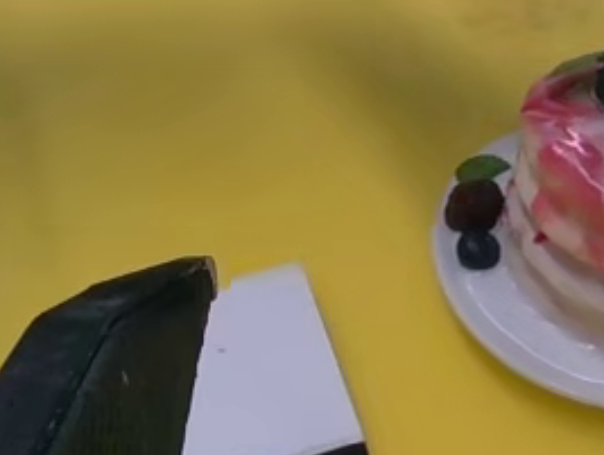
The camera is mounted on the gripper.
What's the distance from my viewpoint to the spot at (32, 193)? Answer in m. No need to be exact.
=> 0.32
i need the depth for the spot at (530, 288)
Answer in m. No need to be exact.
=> 0.26
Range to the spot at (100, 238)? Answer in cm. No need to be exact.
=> 31
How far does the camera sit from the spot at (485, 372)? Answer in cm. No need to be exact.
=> 26
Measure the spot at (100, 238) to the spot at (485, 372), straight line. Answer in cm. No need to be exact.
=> 13
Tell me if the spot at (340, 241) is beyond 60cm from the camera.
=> No
